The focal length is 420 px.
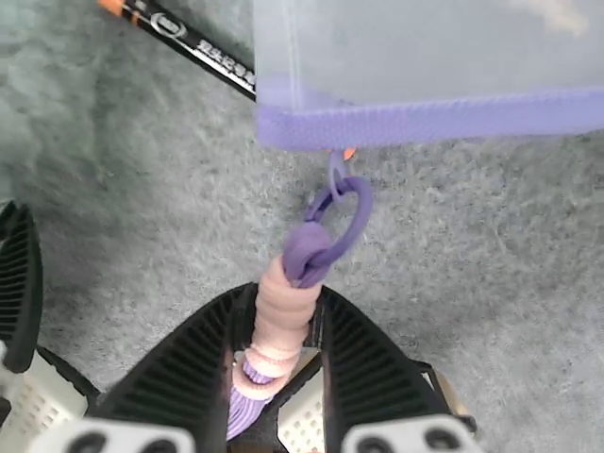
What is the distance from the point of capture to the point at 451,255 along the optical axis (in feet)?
0.703

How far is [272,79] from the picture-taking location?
0.174 metres

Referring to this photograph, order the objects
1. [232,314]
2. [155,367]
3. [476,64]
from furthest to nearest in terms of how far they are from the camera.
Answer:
[476,64], [232,314], [155,367]

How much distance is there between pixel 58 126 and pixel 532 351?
267mm

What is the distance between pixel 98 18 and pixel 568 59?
0.615ft

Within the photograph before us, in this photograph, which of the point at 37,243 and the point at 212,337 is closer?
the point at 212,337

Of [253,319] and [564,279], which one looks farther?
[564,279]

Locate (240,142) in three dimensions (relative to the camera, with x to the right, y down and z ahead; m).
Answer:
(-0.031, -0.038, 0.188)

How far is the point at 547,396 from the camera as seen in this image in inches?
10.17

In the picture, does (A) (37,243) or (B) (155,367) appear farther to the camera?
(A) (37,243)

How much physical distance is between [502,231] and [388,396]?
5.84 inches

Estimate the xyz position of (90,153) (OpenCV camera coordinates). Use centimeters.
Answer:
(-9.8, -3.3, 19.0)

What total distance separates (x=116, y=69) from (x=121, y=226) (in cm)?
7.3

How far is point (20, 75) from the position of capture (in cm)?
17.5

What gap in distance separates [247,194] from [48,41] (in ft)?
0.327

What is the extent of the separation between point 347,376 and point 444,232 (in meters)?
0.131

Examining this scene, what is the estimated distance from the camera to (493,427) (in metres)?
0.268

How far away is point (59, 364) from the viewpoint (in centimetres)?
25.3

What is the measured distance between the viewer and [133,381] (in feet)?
0.282

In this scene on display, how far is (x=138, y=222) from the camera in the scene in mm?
206

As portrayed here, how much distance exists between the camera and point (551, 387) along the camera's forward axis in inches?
10.04

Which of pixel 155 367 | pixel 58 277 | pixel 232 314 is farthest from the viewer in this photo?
pixel 58 277

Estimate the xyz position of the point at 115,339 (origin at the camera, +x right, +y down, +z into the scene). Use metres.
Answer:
(-0.108, 0.062, 0.238)
